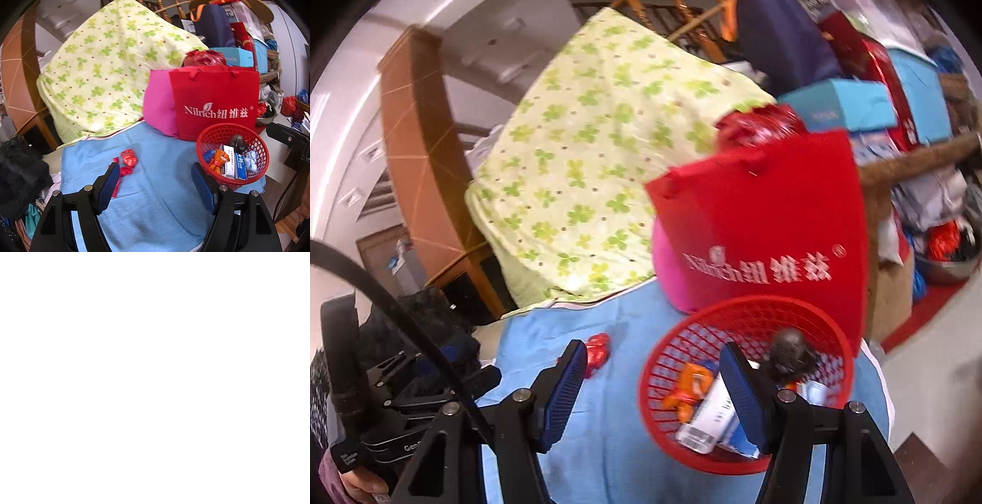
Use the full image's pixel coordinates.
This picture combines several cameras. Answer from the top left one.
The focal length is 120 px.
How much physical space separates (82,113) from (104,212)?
0.82m

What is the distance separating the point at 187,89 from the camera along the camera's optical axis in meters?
0.39

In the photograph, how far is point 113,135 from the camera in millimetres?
838

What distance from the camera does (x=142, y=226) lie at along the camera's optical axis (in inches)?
10.94

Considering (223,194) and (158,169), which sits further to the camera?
(158,169)

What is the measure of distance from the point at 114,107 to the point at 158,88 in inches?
20.02

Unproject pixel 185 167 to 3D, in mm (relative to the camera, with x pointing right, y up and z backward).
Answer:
(116, -131, -432)

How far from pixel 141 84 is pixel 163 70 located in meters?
0.25

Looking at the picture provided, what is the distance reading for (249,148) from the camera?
0.32 m

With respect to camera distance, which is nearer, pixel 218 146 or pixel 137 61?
pixel 218 146

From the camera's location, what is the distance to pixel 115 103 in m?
0.97

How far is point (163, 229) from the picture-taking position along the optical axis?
0.26 metres

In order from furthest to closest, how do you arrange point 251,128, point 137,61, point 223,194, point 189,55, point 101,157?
1. point 137,61
2. point 101,157
3. point 189,55
4. point 251,128
5. point 223,194

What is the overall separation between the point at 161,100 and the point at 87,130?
69.3cm

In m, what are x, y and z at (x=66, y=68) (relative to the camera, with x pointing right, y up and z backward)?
(-0.810, 0.586, -0.740)

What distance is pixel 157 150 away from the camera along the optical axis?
21.98 inches

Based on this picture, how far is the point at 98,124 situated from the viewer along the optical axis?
0.88 metres
